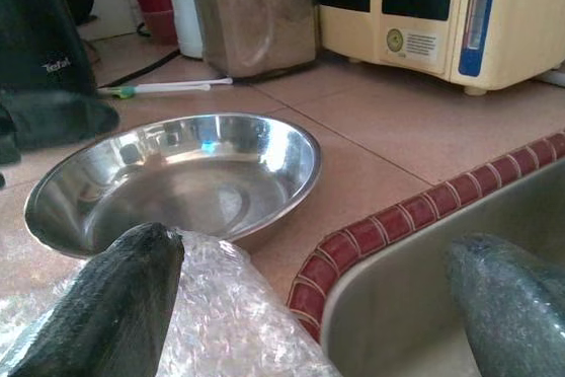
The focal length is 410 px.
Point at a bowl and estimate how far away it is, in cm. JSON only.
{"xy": [177, 172], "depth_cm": 29.8}
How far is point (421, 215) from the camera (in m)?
0.239
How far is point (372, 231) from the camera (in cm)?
22.6
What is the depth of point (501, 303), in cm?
7.6
